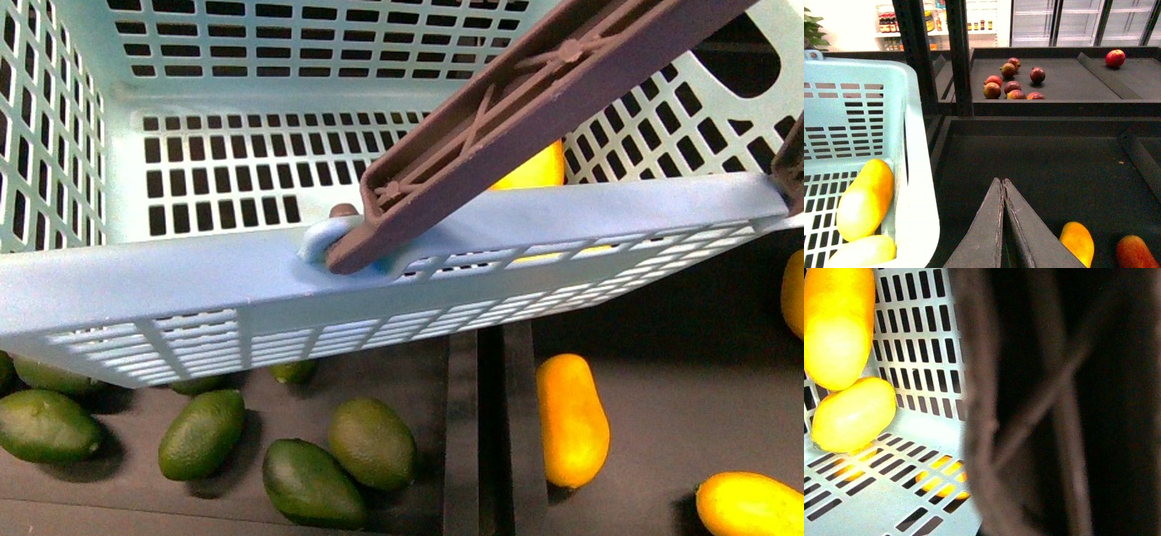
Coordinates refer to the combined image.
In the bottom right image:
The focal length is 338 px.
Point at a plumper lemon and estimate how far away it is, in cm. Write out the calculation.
Pixel: (855, 412)
Endpoints: (818, 446), (889, 384)
Size in the image = √((889 − 818)² + (446 − 384)²) = 94 px
Physical size ≈ 8.1 cm
Distance = focal length × physical size / size in the image = 338 × 8.1 / 94 = 29.1 cm
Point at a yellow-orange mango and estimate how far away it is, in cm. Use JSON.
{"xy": [835, 309], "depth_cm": 25.1}
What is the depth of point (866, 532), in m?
0.22
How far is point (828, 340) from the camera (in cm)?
24.8
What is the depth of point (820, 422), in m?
0.28
